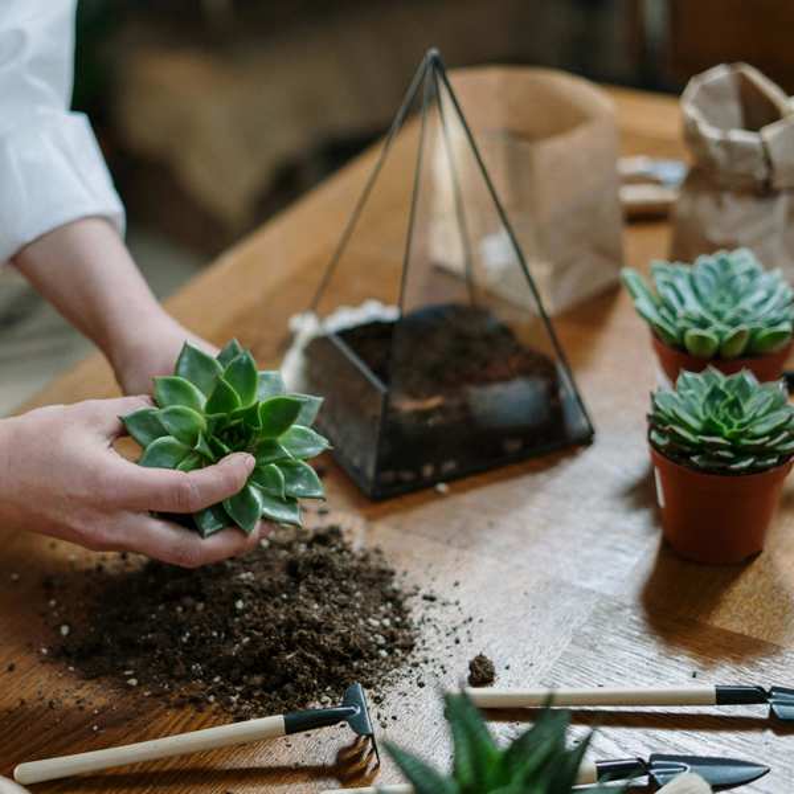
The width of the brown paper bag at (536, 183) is sixteen centimetres.
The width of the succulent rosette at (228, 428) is ten centimetres.
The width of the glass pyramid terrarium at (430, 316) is fourteen centimetres.
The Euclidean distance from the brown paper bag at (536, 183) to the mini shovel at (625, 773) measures forty-four centimetres.
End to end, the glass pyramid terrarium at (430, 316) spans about twenty-five centimetres.
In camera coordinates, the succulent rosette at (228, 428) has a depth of eighty-five centimetres.
